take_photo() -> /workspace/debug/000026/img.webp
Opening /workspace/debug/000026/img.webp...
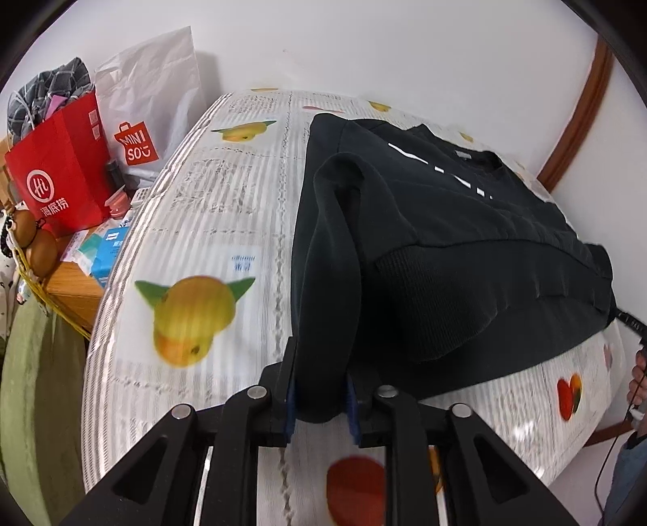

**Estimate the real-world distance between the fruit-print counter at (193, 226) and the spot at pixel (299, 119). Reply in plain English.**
Somewhere around 24.4 centimeters.

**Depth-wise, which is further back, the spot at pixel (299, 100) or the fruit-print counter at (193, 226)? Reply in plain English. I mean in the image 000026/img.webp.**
That's the spot at pixel (299, 100).

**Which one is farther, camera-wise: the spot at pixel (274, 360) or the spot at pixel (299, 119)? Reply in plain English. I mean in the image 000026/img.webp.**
The spot at pixel (299, 119) is the farther one.

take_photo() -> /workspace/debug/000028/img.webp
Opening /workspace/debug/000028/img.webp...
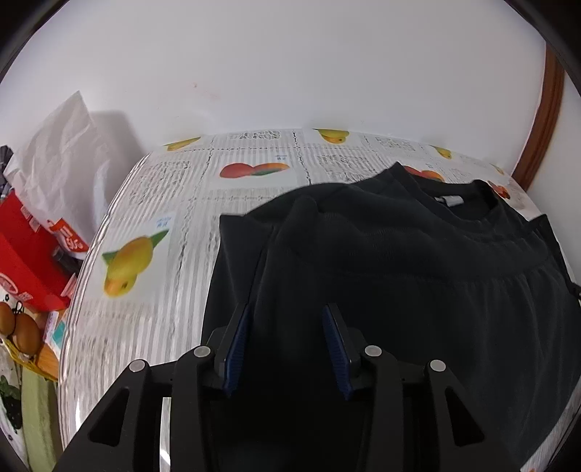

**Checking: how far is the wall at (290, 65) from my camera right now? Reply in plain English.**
It's 24.9 centimeters away.

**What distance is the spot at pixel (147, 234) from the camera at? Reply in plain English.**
It's about 18.9 centimeters away.

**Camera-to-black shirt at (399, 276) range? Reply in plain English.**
Depth: 14.5 centimeters.

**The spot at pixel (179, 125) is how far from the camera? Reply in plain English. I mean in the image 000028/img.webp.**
I'd say 30.0 centimeters.

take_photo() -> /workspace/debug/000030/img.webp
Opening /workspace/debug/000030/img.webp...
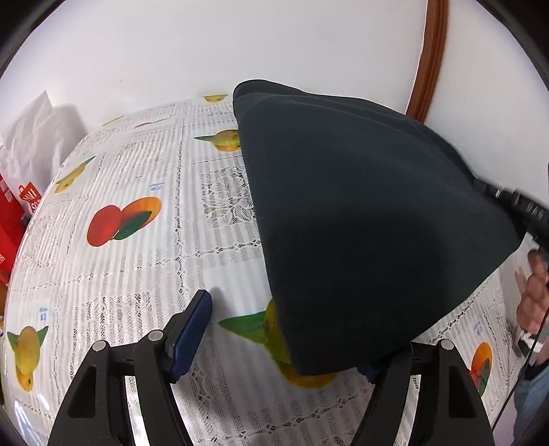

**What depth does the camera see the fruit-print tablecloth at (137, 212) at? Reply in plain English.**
Close to 17.0 centimeters.

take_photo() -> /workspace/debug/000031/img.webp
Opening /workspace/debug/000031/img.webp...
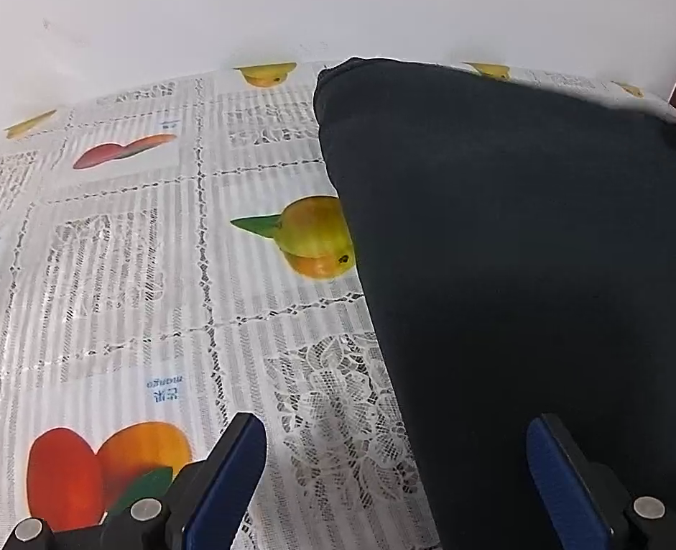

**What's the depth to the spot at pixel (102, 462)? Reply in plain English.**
Close to 16.2 centimeters.

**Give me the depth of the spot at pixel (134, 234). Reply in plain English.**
It's 25.6 centimeters away.

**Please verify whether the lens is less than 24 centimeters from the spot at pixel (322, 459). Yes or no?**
yes

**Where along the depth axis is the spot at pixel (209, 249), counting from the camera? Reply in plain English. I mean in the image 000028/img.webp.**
About 18.0 centimeters.

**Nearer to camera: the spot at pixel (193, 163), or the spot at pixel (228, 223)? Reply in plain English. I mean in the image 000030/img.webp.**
The spot at pixel (228, 223) is in front.

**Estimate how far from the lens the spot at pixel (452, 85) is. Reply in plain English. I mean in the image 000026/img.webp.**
Maybe 38.2 centimeters.

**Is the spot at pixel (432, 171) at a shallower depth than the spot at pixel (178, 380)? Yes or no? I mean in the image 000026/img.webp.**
no

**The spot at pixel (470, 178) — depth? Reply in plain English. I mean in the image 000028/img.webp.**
That's 29.7 centimeters.

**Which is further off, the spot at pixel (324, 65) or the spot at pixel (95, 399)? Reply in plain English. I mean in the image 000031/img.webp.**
My answer is the spot at pixel (324, 65).

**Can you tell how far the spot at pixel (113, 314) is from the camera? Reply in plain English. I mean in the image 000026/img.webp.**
I'd estimate 12.6 centimeters.

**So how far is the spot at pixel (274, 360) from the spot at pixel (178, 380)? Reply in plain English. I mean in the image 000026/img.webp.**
It comes to 5.8 centimeters.

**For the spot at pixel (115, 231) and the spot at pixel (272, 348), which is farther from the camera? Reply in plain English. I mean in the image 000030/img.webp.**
The spot at pixel (115, 231) is farther.

